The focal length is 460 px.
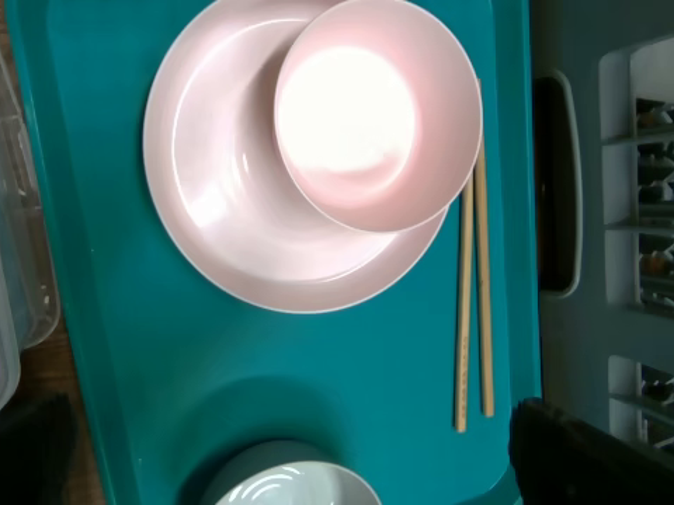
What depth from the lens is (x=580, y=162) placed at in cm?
30.5

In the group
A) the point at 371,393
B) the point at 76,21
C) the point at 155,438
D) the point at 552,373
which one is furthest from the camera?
the point at 552,373

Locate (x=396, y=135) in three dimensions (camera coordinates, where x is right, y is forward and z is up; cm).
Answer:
(3.6, 29.0, 7.3)

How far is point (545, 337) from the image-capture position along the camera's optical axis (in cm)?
35.7

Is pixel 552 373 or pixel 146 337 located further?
pixel 552 373

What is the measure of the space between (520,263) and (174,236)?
9.29 inches

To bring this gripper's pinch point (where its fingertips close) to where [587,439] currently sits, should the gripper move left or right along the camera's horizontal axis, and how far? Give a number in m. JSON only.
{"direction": "right", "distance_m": 0.050}

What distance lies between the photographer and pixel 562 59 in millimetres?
303

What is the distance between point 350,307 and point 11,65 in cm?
23.3

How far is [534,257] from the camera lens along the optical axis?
0.330 metres

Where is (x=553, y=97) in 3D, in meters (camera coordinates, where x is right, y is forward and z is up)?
(0.142, 0.314, 0.102)

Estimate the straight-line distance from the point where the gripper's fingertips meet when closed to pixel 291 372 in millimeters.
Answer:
201

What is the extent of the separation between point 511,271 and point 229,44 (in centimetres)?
24.2

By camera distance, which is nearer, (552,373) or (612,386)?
(612,386)

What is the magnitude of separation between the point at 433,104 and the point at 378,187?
5.8 cm

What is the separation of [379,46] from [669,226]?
19.1 centimetres

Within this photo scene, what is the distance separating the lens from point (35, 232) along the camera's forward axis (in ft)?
0.741

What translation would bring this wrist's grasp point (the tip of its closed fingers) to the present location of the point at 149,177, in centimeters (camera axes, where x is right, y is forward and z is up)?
(-8.9, 13.7, 7.4)

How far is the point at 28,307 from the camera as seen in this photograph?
0.755ft

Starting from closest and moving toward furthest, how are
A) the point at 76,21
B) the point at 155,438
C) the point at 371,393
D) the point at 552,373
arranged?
the point at 76,21 < the point at 155,438 < the point at 371,393 < the point at 552,373

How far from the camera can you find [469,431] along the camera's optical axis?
347 mm

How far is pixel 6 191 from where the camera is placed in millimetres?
220

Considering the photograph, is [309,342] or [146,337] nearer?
[146,337]

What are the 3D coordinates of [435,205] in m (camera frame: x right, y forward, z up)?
(0.055, 0.263, 0.026)

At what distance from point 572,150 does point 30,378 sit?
35.6 centimetres

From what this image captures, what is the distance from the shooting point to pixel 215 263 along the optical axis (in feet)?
0.829

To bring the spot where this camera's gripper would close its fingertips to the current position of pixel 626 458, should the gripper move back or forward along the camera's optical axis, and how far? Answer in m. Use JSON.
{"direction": "back", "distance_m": 0.023}
